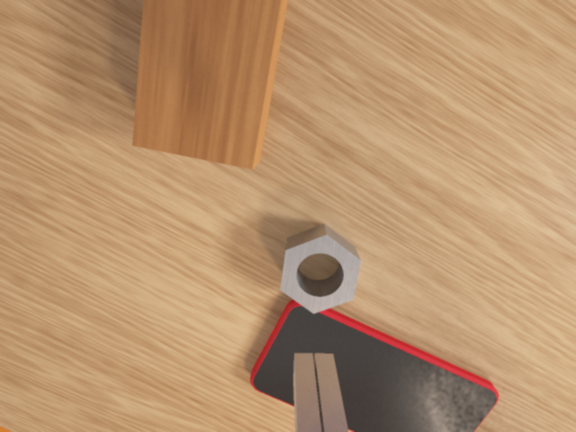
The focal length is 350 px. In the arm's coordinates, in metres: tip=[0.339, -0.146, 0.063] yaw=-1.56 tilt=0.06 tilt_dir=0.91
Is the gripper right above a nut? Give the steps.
Nut: pixel (328, 286)
Going straight down, the gripper lands at: (306, 249)
Offset right in the picture ≈ 0.013 m
Offset up in the picture ≈ -0.016 m
Picture right, in the arm's axes = (cos(yaw), sin(yaw)) = (cos(-1.56), sin(-1.56)) = (0.011, -1.000)
Picture up, in the arm's axes = (-sin(yaw), cos(yaw)) = (1.000, 0.011)
Move = offset right × picture right + offset up × picture up = 0.013 × (0.011, -1.000) + (-0.016) × (1.000, 0.011) = (-0.016, -0.013) m
Target = tip + move = (0.339, -0.146) + (-0.016, -0.013) = (0.323, -0.159) m
Distance to move = √((-0.016)² + (-0.013)²) = 0.021 m
Lined up (within 0.02 m)? 0.021 ≥ 0.02, so no
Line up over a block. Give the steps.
Block: pixel (207, 77)
Going straight down, the gripper lands at: (306, 249)
Offset right in the picture ≈ -0.045 m
Offset up in the picture ≈ 0.086 m
Picture right, in the arm's axes = (cos(yaw), sin(yaw)) = (cos(-1.56), sin(-1.56)) = (0.011, -1.000)
Picture up, in the arm's axes = (-sin(yaw), cos(yaw)) = (1.000, 0.011)
Move = offset right × picture right + offset up × picture up = -0.045 × (0.011, -1.000) + 0.086 × (1.000, 0.011) = (0.086, 0.046) m
Target = tip + move = (0.339, -0.146) + (0.086, 0.046) = (0.425, -0.100) m
Distance to move = √(0.086² + 0.046²) = 0.098 m
Lined up already (within 0.02 m)? 0.098 ≥ 0.02, so no
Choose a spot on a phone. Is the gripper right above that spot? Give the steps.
Phone: pixel (374, 375)
Going straight down, the gripper lands at: (306, 249)
Offset right in the picture ≈ 0.043 m
Offset up in the picture ≈ -0.074 m
Picture right, in the arm's axes = (cos(yaw), sin(yaw)) = (cos(-1.56), sin(-1.56)) = (0.011, -1.000)
Picture up, in the arm's axes = (-sin(yaw), cos(yaw)) = (1.000, 0.011)
Move = offset right × picture right + offset up × picture up = 0.043 × (0.011, -1.000) + (-0.074) × (1.000, 0.011) = (-0.074, -0.044) m
Target = tip + move = (0.339, -0.146) + (-0.074, -0.044) = (0.265, -0.190) m
Distance to move = √((-0.074)² + (-0.044)²) = 0.086 m
Lined up (within 0.02 m)? 0.086 ≥ 0.02, so no
